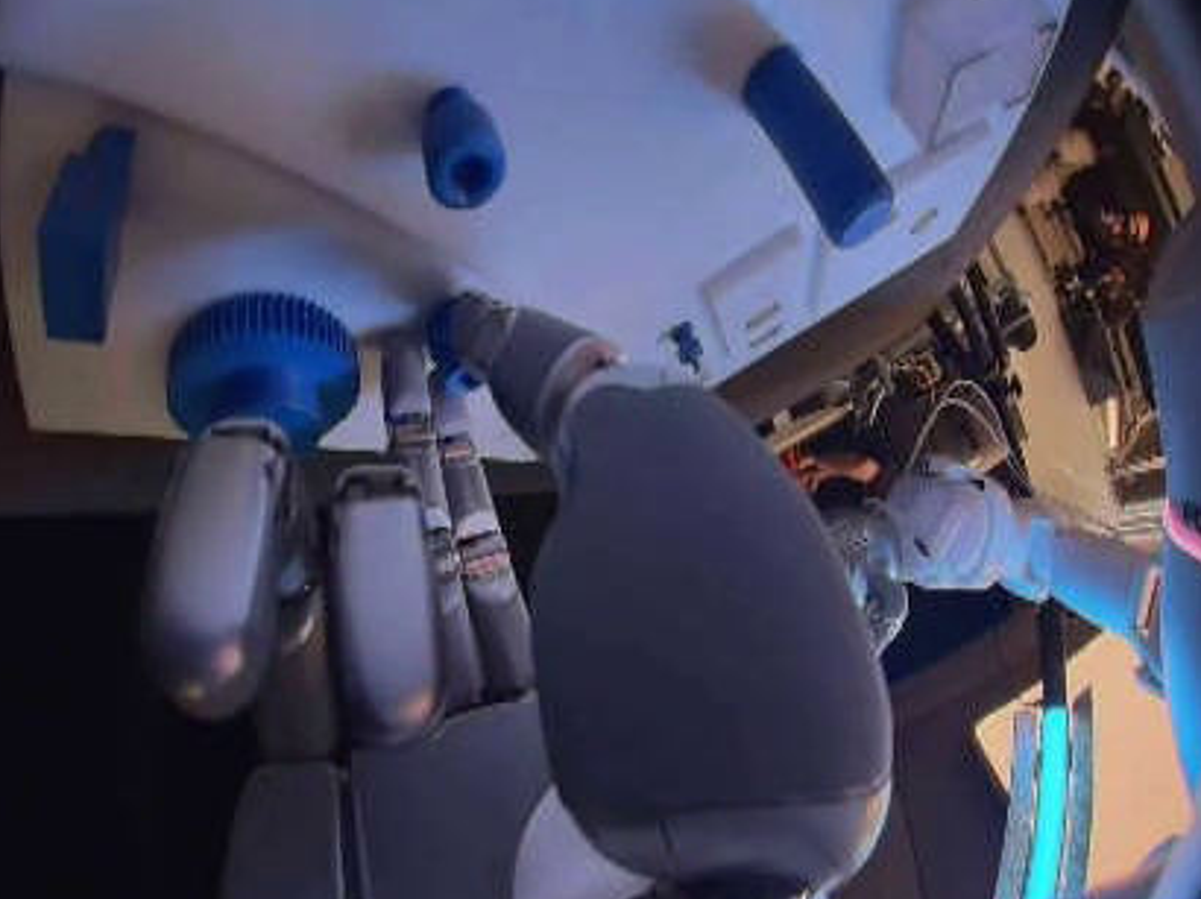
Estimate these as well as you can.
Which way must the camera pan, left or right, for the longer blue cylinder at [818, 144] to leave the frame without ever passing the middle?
Left
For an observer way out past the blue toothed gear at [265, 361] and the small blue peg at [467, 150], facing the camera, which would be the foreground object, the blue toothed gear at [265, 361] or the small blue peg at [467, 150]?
The blue toothed gear
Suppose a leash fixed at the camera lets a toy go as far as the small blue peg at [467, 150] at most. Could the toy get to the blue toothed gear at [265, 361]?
No
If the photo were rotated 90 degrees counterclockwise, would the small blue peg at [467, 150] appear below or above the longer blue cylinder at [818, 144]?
Below
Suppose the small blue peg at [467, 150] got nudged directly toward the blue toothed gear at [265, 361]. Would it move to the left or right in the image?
Left
